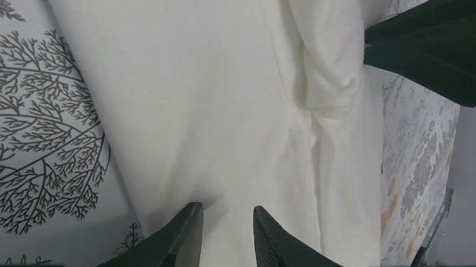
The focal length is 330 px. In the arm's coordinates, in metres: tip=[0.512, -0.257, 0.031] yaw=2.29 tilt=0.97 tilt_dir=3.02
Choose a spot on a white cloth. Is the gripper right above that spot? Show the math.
White cloth: pixel (193, 58)
Where the gripper would land: (209, 204)
Offset right in the picture ~ -0.010 m
Offset up in the picture ~ 0.066 m
Picture right, in the arm's axes = (cos(yaw), sin(yaw)) = (cos(2.29), sin(2.29)) = (-0.659, 0.752)
Picture up, in the arm's axes = (-sin(yaw), cos(yaw)) = (-0.752, -0.659)
Move = offset right * picture right + offset up * picture up = -0.010 * (-0.659, 0.752) + 0.066 * (-0.752, -0.659) = (-0.043, -0.051) m
Goal = tip + move = (0.512, -0.257) + (-0.043, -0.051) = (0.469, -0.308) m
Distance to move = sqrt((-0.043)**2 + (-0.051)**2) = 0.067 m
Lined up (within 0.02 m)? 0.067 >= 0.02, so no
